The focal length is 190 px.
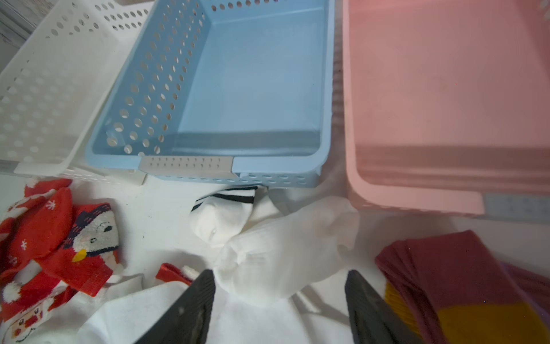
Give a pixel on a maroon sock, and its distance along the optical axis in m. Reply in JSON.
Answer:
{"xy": [464, 268], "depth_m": 0.120}

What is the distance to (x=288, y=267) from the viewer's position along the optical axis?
0.147 meters

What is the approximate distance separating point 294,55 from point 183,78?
0.526 feet

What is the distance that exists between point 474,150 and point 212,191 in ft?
0.875

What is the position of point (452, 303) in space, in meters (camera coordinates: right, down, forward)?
(0.104, 0.073, 0.114)

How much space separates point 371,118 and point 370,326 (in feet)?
0.618

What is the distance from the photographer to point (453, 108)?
0.647ft

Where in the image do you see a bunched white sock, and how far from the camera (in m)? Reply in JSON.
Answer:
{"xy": [282, 247], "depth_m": 0.153}

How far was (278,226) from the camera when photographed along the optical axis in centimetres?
16.1

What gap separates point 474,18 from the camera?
9.03 inches

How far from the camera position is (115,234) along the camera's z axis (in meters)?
0.219

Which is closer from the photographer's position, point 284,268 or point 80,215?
point 284,268

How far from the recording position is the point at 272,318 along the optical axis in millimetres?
155

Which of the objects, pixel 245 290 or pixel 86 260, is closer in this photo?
pixel 245 290

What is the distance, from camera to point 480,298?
4.27 inches

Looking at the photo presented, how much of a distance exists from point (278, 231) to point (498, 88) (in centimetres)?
26.0

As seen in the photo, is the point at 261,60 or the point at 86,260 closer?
the point at 86,260

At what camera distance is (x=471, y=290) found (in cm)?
11.2

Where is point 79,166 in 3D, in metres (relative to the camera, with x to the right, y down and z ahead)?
(-0.181, -0.003, 0.177)
